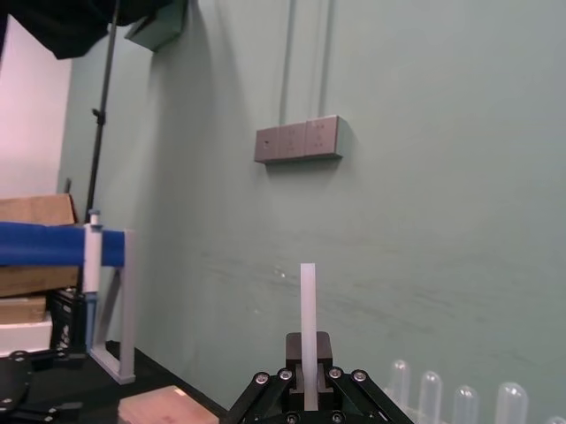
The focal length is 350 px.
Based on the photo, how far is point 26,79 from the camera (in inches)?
89.02

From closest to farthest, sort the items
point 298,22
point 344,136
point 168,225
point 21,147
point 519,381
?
point 519,381
point 344,136
point 298,22
point 168,225
point 21,147

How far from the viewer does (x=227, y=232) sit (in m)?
1.048

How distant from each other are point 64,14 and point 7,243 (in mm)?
951

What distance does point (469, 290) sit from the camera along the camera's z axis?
596mm

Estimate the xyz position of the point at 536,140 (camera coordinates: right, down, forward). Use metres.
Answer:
(0.399, -0.123, 0.551)

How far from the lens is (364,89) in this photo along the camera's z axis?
0.772 meters

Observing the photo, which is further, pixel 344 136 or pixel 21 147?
pixel 21 147

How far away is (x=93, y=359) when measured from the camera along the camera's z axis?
0.724 meters

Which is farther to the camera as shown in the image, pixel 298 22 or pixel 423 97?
pixel 298 22

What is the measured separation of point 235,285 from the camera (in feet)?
3.294

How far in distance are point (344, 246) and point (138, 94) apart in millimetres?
1291

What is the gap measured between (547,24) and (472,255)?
15.39 inches

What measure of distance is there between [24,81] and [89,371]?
2.386 meters

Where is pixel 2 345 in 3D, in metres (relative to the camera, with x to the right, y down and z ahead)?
(-1.184, 0.535, 1.438)

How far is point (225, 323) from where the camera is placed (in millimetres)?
1016

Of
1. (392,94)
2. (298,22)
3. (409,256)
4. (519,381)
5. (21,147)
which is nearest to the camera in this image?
(519,381)

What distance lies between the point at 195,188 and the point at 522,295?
3.169 feet

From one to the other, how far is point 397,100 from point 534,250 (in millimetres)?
379

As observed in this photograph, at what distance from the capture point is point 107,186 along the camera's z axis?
1718mm

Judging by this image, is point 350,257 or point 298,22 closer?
point 350,257

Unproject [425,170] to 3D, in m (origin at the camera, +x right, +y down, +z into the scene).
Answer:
(0.267, -0.092, 0.666)

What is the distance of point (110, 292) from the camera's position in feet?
2.322
